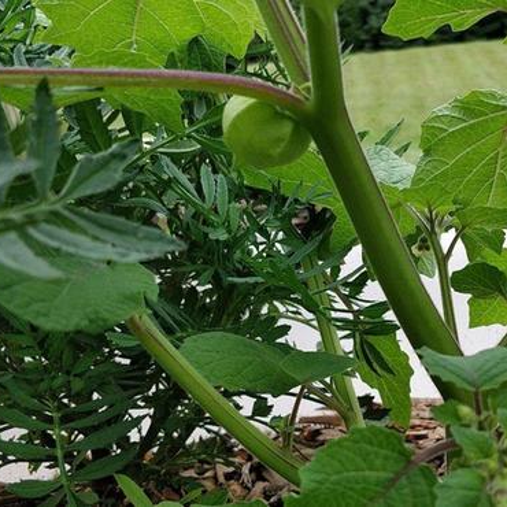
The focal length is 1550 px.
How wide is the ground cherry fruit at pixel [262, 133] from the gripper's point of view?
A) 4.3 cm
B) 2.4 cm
B)
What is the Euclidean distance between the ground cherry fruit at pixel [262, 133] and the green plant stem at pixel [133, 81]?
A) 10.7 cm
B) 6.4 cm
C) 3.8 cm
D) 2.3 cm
C)
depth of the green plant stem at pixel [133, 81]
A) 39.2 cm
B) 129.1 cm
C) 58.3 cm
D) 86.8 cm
A)
